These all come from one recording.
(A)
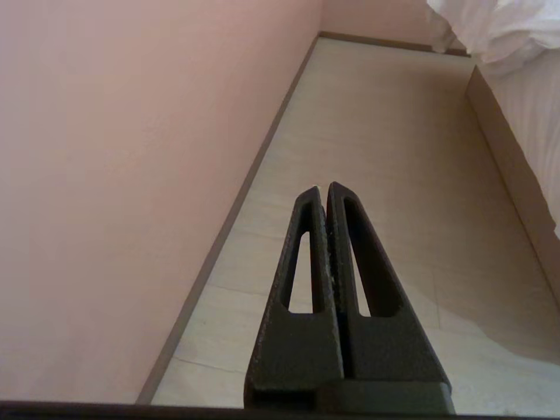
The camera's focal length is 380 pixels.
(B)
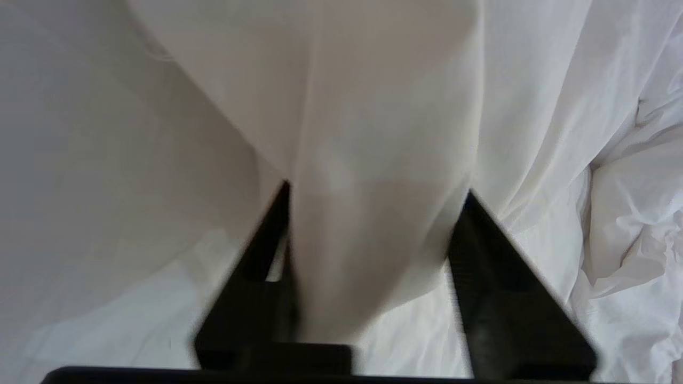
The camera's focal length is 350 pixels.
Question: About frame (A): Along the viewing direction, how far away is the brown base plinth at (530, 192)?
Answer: Around 109.2 centimetres.

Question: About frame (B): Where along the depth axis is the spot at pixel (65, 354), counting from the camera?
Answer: Around 10.7 centimetres.

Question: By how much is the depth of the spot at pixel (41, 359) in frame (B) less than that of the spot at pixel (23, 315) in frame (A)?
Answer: 26.6 centimetres.

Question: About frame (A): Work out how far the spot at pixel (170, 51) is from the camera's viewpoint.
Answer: Around 57.0 centimetres.

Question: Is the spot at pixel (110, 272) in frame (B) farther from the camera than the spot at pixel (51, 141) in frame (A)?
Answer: No.

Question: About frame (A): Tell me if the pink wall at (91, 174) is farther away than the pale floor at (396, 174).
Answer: No.

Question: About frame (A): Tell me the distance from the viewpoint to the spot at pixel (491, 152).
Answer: Around 140.2 centimetres.

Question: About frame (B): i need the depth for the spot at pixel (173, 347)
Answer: Around 12.6 centimetres.

